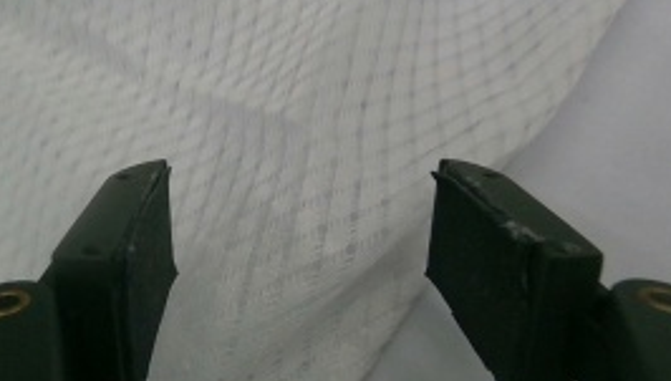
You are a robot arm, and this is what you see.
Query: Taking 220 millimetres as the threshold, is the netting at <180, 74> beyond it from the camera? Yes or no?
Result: No
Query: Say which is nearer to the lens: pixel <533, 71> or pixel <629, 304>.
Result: It looks like pixel <629, 304> is nearer.
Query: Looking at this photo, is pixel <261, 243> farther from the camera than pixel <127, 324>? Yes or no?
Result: Yes
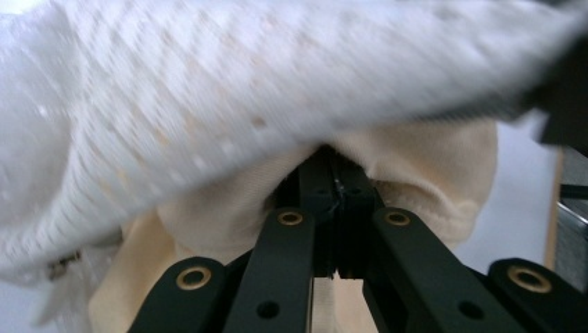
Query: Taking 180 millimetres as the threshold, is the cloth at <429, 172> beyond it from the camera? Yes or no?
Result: No
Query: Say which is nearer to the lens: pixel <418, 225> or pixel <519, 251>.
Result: It looks like pixel <418, 225> is nearer.
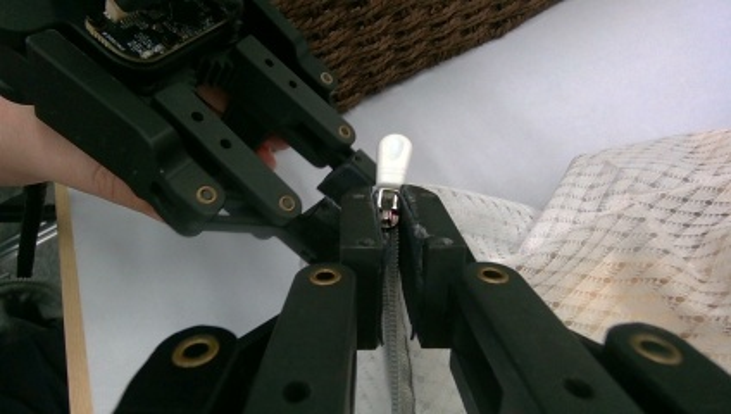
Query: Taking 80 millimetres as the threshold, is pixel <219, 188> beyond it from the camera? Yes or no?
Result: Yes
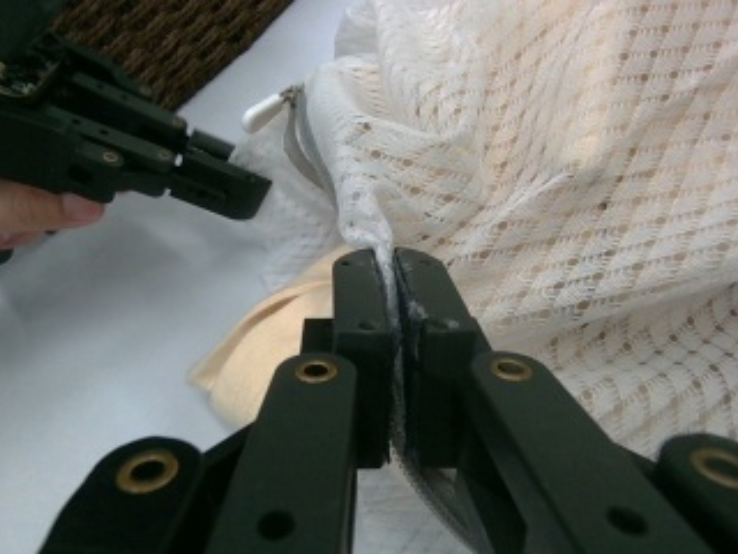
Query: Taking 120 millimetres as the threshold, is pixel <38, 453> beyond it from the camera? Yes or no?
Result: Yes
